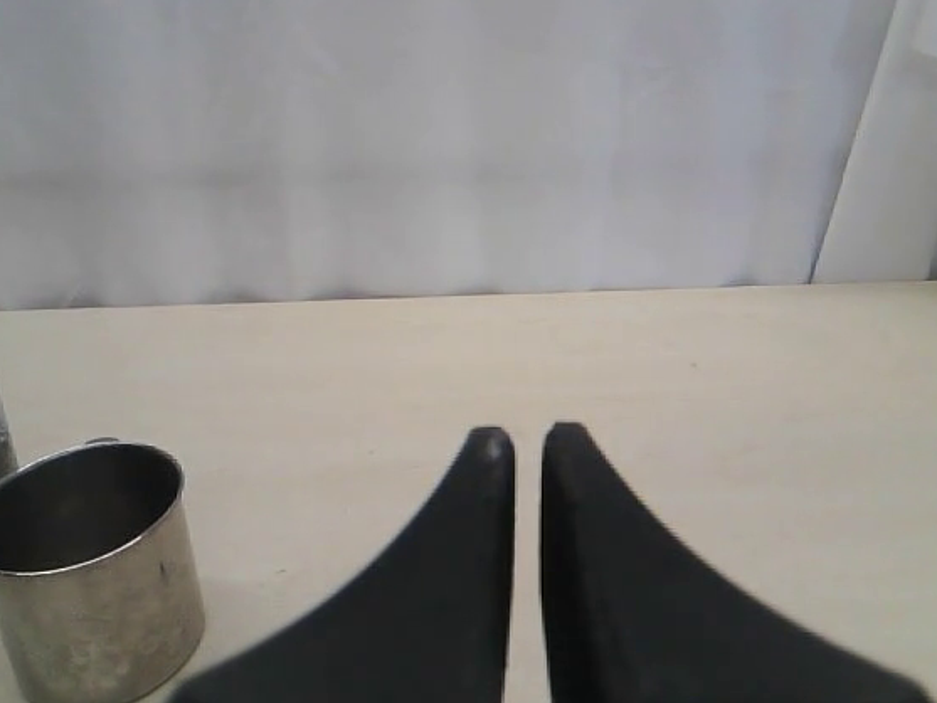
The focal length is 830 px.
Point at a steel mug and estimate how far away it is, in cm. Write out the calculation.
Pixel: (76, 540)
Edges: (49, 458), (149, 691)
Apparent size = √((149 - 49)² + (691 - 458)²) = 254 px
True size ≈ 10.9 cm
Distance from the camera = focal length × true size / apparent size = 830 × 10.9 / 254 = 35.6 cm
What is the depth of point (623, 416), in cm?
54.0
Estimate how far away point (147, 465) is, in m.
0.375
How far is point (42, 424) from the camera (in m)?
0.539
